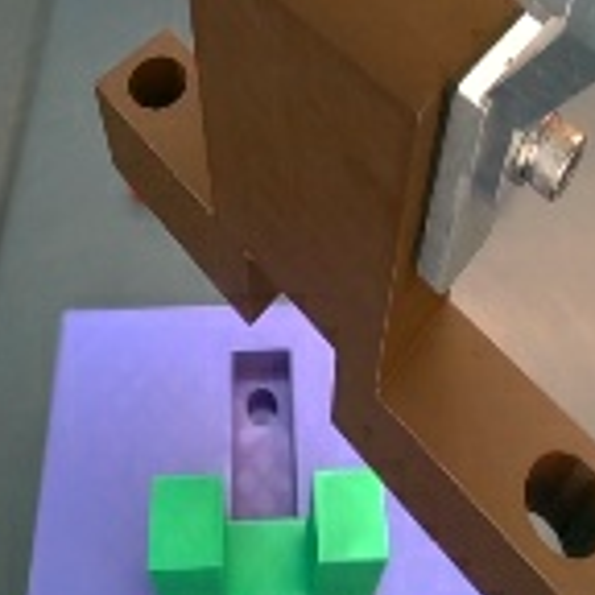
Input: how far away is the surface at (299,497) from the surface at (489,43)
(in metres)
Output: 0.248
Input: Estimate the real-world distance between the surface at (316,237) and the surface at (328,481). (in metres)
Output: 0.144
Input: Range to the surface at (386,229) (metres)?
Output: 0.135
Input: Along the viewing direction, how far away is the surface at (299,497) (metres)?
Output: 0.338
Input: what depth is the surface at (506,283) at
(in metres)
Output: 0.466
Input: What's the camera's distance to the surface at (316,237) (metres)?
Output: 0.159
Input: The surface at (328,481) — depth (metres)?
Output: 0.284
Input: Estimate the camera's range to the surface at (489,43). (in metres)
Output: 0.121
